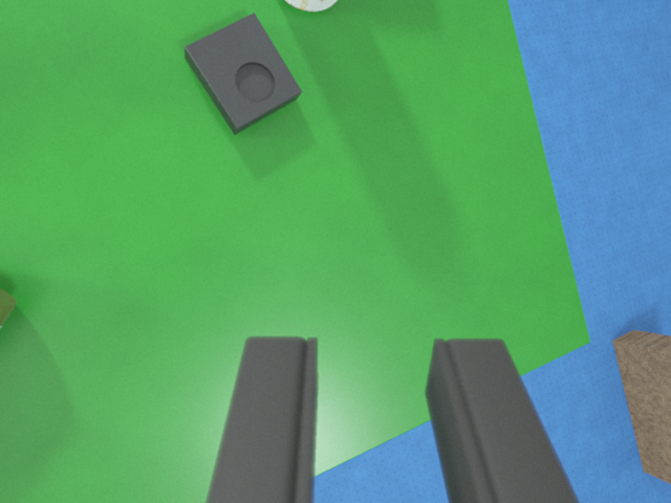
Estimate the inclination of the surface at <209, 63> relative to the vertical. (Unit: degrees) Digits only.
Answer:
90
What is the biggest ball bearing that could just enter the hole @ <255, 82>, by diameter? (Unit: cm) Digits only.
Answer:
3
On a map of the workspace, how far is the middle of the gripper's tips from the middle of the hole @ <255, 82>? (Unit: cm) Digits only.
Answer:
16
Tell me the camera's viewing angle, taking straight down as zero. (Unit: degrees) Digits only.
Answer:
19
